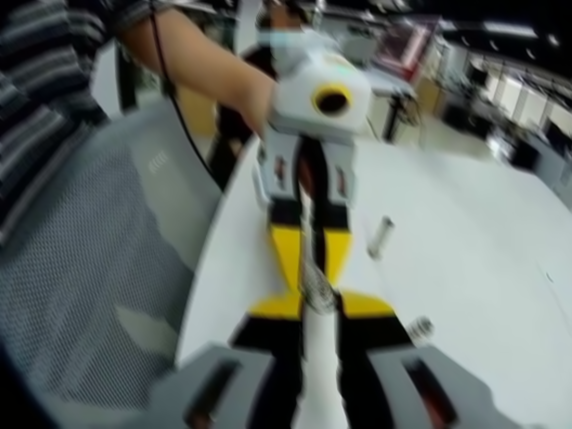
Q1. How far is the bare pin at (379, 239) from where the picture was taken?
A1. 25.5 cm.

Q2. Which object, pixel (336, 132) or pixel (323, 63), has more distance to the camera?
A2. Pixel (336, 132).

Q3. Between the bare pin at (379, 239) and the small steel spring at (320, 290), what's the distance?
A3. 15.9 cm.

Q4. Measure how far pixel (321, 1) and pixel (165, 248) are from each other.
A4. 638.2 cm.

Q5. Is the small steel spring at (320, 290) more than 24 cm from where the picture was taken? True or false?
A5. False.

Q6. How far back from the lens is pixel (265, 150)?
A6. 17.0 cm.

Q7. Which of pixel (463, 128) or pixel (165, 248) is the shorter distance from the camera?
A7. Pixel (165, 248).

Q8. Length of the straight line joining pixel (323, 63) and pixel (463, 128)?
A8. 524.5 cm.

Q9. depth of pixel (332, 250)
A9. 15.8 cm.

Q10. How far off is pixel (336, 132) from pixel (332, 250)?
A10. 9.3 cm.

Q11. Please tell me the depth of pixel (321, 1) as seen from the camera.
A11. 378.2 cm.

